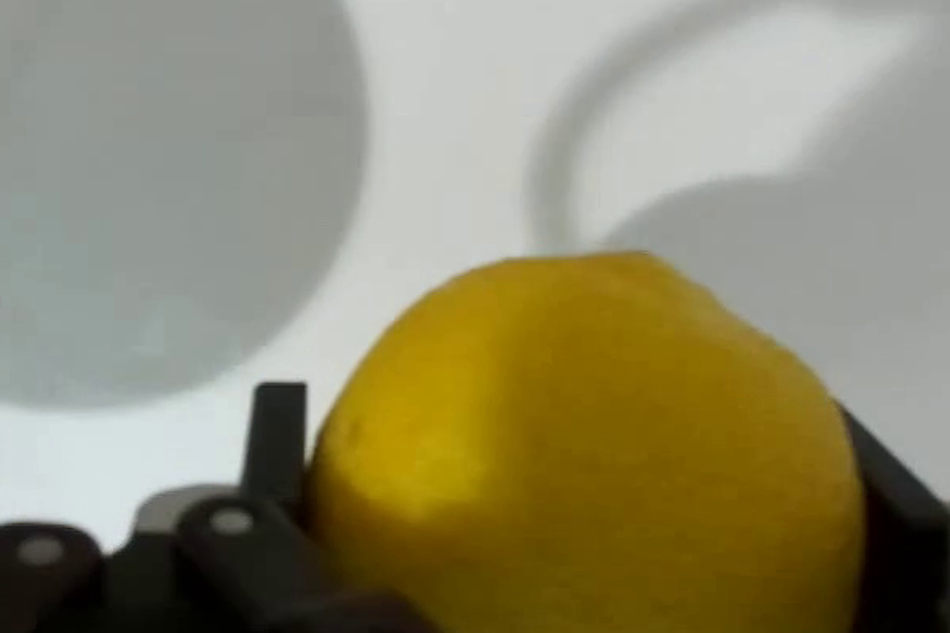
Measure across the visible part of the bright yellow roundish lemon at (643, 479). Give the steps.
True size ≈ 6.3 cm
Opposite edges: (311, 479), (858, 479)
Size in pixels = 858 - 311 = 547 px
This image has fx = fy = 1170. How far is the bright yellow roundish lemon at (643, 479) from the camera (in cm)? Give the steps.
Depth = focal length · true size / size in pixels = 1170 · 6.3 / 547 = 13.5 cm
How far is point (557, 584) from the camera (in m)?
0.123
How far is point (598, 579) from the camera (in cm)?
12.3
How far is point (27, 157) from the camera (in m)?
0.187
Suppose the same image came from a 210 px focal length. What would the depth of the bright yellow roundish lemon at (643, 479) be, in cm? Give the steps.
Depth = focal length · true size / size in pixels = 210 · 6.3 / 547 = 2.4 cm
